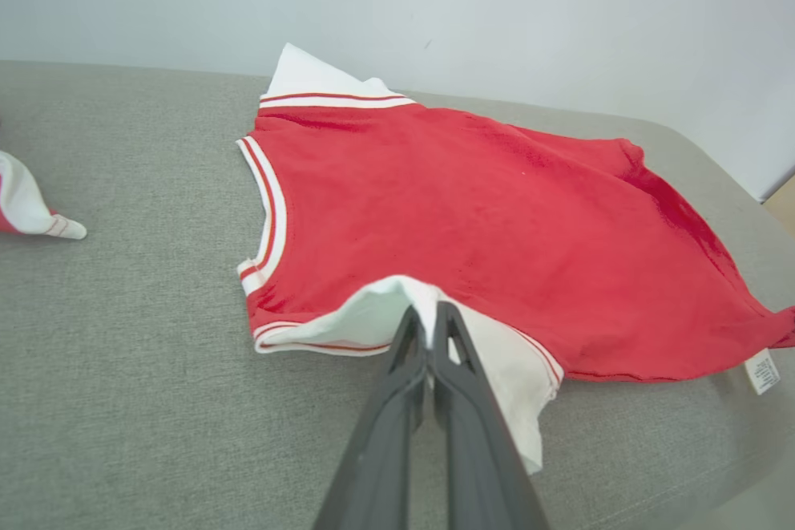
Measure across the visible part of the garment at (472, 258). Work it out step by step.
Physical size ~ 39.7 cm
Edges: (246, 159), (724, 369)
Apparent size = sqrt((724 - 246)**2 + (369 - 159)**2) = 522 px
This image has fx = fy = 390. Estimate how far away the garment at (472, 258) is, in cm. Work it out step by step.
Depth = focal length * physical size / apparent size = 390 * 39.7 / 522 = 29.7 cm
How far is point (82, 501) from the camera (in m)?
0.161
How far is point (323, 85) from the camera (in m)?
0.354
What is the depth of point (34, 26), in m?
0.420
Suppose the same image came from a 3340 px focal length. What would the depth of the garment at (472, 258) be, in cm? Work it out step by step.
Depth = focal length * physical size / apparent size = 3340 * 39.7 / 522 = 254.0 cm
